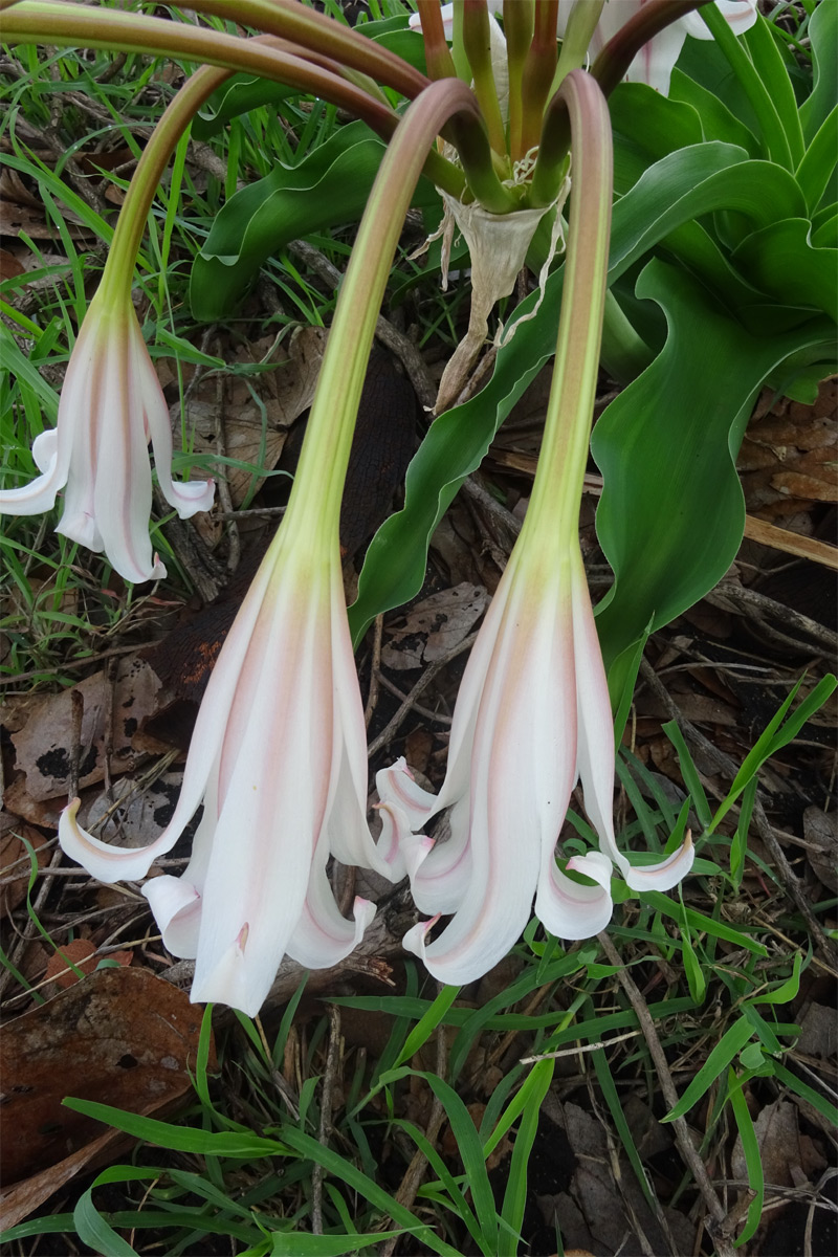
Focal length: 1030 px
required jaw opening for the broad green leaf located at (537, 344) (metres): 0.057
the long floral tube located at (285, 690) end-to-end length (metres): 0.156
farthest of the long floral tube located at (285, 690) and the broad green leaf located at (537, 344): broad green leaf
